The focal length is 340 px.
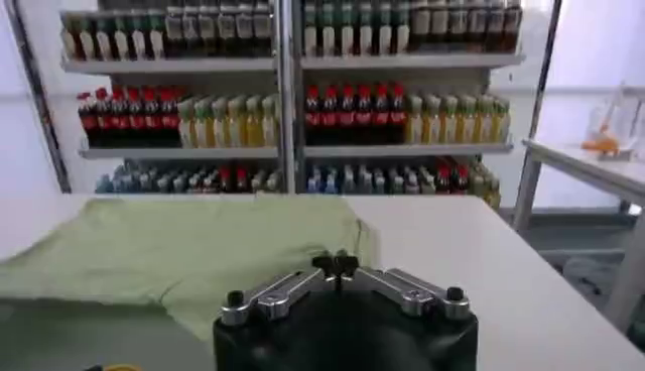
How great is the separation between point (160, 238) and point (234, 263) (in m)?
0.167

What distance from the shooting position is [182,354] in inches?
13.41

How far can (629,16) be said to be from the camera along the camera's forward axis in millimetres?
1801

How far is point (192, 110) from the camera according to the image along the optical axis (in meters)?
1.425

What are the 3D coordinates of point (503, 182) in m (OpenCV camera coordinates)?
(1.067, -0.054, 2.003)

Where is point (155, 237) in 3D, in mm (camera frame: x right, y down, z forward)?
(-296, 79, 576)

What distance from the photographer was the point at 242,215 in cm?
65.7

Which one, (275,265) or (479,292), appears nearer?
(479,292)

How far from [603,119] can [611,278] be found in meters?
0.574

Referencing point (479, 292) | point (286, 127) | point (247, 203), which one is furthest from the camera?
point (286, 127)

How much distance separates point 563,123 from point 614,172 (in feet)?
4.491

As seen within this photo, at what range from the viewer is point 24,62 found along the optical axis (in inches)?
75.33

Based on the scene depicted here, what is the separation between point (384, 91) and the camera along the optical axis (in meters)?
1.408

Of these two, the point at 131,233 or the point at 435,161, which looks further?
the point at 435,161

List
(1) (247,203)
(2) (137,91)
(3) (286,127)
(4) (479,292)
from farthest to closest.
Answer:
1. (2) (137,91)
2. (3) (286,127)
3. (1) (247,203)
4. (4) (479,292)

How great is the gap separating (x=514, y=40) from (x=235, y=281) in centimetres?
144.2

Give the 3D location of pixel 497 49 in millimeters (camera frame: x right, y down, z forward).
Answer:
(701, -582, 1359)

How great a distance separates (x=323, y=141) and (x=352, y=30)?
457 mm

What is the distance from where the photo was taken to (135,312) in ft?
1.313

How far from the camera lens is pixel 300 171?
144.2 centimetres

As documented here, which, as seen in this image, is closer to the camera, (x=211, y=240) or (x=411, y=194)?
(x=211, y=240)

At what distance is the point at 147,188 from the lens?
150.4 cm

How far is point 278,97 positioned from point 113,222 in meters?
0.811
